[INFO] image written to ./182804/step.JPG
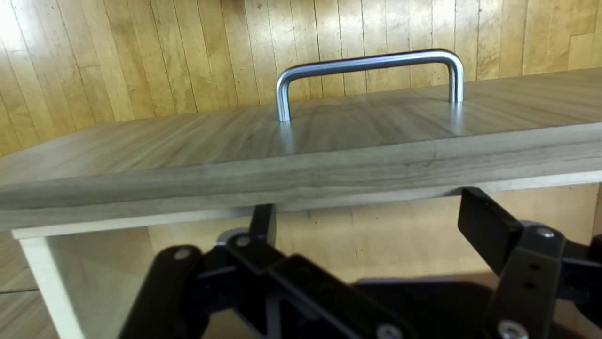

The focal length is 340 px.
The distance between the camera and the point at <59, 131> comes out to 95.5 centimeters.
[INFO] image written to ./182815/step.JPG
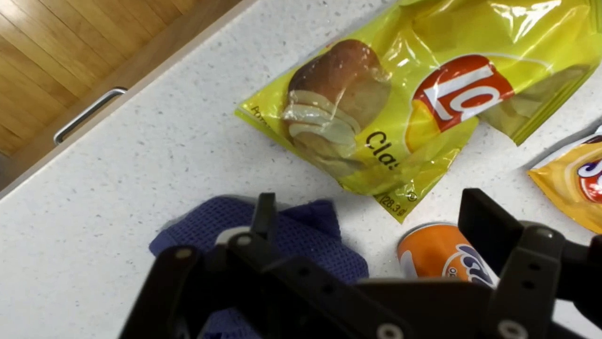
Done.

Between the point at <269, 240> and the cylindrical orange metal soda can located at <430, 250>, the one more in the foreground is the point at <269, 240>.
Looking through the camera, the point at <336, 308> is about 7.6 centimeters away.
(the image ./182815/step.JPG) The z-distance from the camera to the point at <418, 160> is 16.0 centimeters.
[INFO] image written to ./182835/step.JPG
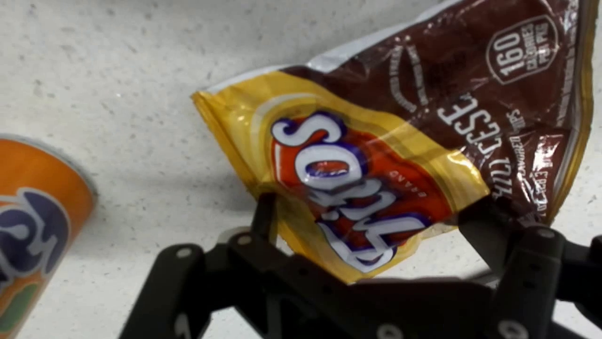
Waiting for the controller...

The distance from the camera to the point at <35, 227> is 12.9 centimeters.
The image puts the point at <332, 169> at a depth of 12.6 centimeters.
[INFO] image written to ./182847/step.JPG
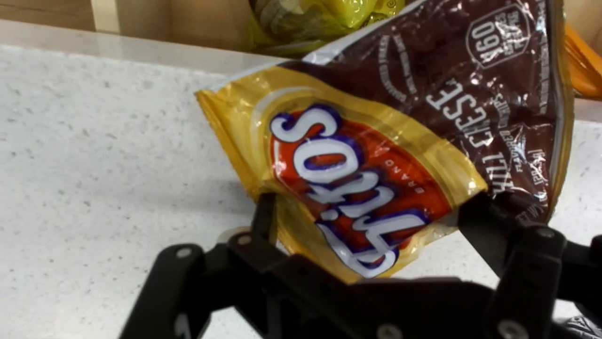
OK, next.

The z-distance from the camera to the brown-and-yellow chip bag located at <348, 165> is 12.5 centimeters.
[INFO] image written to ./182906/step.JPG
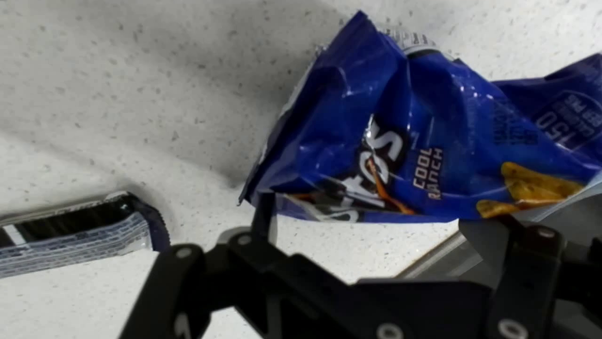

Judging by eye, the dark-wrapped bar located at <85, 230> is 18.9 centimeters from the camera.
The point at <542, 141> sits 10.7 centimeters from the camera.
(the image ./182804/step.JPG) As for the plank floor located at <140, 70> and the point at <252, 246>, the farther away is the plank floor located at <140, 70>.
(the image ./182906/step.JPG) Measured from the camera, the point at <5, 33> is 14.2 centimeters away.
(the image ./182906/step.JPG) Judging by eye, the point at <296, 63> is 15.7 centimeters from the camera.
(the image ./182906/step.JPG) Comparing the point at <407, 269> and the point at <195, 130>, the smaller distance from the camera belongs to the point at <195, 130>.
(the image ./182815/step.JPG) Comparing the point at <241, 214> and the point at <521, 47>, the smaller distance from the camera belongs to the point at <521, 47>.
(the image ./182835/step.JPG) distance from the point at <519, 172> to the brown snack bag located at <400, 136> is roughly 4.8 centimeters
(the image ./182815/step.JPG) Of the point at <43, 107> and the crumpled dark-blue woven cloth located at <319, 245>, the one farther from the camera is the point at <43, 107>.
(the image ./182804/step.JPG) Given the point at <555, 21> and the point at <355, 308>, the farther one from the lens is the point at <555, 21>.
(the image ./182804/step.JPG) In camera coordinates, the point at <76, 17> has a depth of 86.1 centimeters.
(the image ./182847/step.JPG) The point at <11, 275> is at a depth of 19.7 centimeters.
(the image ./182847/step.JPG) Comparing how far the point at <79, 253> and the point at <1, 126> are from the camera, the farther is the point at <79, 253>.
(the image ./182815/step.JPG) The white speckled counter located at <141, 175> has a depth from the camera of 22.3 centimeters.
